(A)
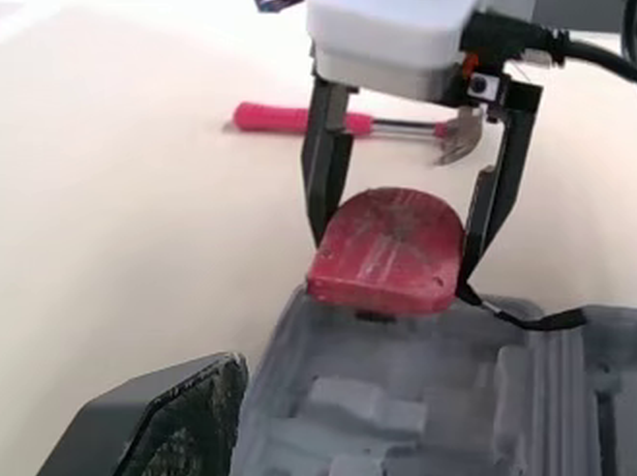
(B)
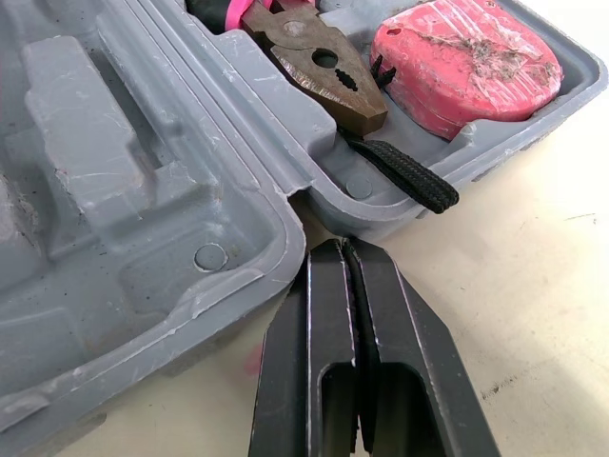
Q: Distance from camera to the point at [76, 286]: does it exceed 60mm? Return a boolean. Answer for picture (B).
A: true
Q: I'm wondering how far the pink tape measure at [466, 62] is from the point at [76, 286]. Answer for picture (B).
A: 124mm
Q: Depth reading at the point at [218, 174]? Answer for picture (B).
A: 96mm
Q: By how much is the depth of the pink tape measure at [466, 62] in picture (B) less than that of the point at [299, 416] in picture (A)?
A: 187mm
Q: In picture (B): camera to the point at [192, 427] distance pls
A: 90mm
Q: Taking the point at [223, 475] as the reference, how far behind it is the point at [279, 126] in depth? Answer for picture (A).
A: 460mm
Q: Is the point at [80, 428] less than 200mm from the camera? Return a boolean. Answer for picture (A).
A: true
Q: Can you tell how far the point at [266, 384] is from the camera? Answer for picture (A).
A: 305mm
